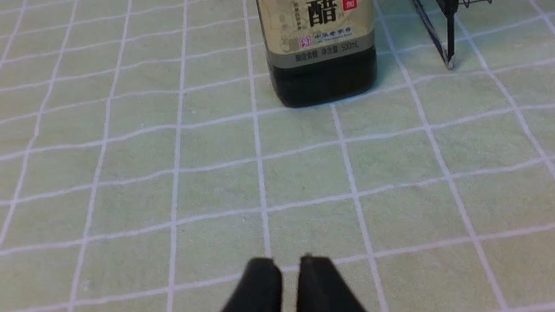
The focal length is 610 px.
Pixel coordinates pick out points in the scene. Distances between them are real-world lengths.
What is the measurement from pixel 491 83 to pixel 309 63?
0.114 meters

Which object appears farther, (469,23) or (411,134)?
(469,23)

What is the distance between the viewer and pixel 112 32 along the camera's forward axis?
0.502 m

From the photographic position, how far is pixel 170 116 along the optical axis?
1.341ft

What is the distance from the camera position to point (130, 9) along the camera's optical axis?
0.526 metres

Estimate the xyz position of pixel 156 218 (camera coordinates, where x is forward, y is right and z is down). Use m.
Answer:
(0.342, -0.068, 0.035)

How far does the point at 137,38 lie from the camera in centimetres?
48.9

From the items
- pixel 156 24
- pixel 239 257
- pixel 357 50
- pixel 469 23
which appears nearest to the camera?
pixel 239 257

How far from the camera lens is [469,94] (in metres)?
0.376

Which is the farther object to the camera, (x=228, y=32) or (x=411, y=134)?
(x=228, y=32)

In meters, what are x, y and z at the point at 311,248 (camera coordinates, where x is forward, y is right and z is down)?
(0.310, 0.017, 0.047)

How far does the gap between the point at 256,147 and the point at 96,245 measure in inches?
4.28

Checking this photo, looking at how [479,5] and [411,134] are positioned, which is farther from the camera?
[479,5]

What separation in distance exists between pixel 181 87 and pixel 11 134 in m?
0.120

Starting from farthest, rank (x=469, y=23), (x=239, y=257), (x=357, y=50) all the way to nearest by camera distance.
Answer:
(x=469, y=23)
(x=357, y=50)
(x=239, y=257)

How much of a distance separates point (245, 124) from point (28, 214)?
0.140 m

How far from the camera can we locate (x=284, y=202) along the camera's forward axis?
336 millimetres

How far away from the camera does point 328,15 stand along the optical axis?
35.1 cm

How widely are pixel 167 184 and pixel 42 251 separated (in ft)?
0.254

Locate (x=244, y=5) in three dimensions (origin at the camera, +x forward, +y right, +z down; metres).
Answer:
(0.501, -0.027, -0.125)

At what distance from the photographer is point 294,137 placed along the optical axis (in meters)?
0.373

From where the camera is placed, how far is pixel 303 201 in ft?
1.095

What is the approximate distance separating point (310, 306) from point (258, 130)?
0.292 metres
